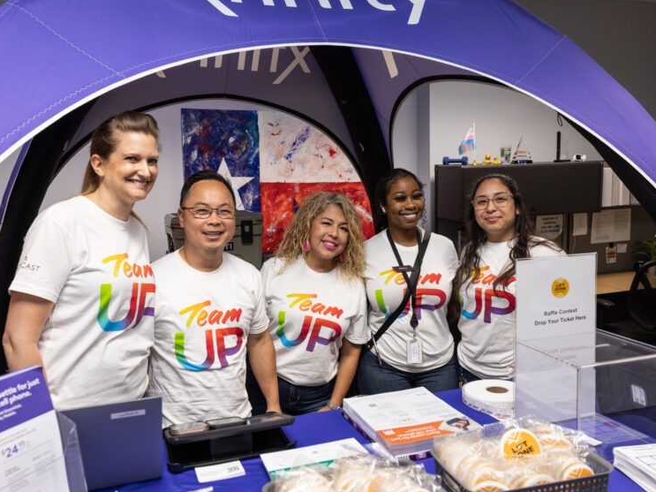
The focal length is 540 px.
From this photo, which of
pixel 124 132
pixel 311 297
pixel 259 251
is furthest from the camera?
pixel 259 251

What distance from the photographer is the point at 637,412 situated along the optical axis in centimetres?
142

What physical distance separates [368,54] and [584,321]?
1.93 meters

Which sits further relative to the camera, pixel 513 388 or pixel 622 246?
pixel 622 246

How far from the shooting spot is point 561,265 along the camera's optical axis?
1526 mm

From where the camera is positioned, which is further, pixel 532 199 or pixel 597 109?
pixel 532 199

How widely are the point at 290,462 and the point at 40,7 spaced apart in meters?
1.27

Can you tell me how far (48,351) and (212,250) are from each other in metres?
0.53

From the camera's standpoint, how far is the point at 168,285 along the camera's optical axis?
1668mm

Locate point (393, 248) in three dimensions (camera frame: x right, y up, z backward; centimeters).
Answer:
(26, -1, -218)

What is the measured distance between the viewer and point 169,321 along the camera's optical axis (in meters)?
1.64

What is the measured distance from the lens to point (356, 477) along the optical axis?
40.8 inches

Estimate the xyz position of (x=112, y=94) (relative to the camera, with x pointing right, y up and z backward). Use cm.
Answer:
(-108, 76, -272)

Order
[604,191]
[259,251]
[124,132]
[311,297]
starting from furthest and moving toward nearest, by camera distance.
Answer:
1. [604,191]
2. [259,251]
3. [311,297]
4. [124,132]

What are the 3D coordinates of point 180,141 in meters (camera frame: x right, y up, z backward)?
(-1.00, 0.71, -3.70)

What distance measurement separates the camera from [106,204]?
157cm

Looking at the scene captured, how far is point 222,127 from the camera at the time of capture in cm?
377

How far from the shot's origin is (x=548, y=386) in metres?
1.43

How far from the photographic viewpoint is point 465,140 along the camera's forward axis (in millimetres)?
4077

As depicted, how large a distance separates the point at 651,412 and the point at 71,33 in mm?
1747

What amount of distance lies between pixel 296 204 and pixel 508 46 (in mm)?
2444

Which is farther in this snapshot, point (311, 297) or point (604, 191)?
point (604, 191)

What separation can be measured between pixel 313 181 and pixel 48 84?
2.83 meters
